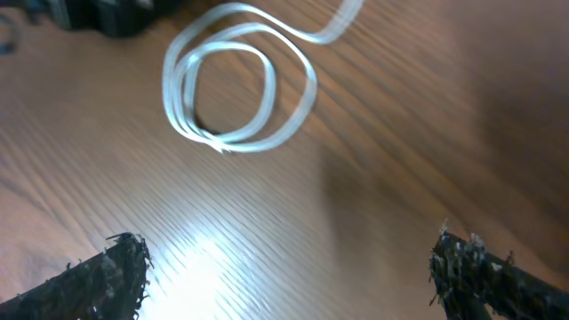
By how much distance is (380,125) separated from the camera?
208 millimetres

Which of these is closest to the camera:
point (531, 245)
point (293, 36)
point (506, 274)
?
point (506, 274)

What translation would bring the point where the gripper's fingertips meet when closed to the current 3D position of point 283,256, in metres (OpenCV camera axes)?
(0.001, 0.035, 0.110)

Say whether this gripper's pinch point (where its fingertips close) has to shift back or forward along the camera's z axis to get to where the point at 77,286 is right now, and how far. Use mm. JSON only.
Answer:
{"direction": "back", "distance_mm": 29}

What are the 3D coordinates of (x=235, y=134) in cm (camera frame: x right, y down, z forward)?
(-3.6, -1.9, 22.4)

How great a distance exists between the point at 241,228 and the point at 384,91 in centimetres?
14.6

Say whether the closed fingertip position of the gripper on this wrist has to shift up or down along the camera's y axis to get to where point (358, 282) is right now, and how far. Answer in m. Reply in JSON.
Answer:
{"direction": "down", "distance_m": 0.049}

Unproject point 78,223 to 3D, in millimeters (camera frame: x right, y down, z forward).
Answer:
(-166, 53, 233)

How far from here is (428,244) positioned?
19.1cm

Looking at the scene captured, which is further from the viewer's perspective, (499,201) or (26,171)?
(26,171)

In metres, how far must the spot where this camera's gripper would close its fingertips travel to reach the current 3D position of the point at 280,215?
0.12

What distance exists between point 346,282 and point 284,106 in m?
0.13

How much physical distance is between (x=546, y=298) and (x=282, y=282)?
165 mm

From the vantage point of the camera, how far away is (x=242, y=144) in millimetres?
222

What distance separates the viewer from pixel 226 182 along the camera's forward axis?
21.9 centimetres

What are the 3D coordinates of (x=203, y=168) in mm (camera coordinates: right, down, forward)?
(-61, 8, 224)

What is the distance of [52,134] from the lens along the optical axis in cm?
25.0

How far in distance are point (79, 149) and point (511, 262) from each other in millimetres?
333

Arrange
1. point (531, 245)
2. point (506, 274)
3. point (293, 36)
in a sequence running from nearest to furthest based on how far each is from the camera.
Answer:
1. point (506, 274)
2. point (531, 245)
3. point (293, 36)

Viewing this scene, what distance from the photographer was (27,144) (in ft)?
0.83

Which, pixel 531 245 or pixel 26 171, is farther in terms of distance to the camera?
pixel 26 171

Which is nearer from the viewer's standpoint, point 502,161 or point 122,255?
point 122,255

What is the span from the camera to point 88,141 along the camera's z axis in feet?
0.80

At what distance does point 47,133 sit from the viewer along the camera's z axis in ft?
0.82

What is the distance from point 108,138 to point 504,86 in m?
0.31

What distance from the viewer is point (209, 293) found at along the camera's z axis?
208 mm

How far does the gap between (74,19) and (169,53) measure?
80 millimetres
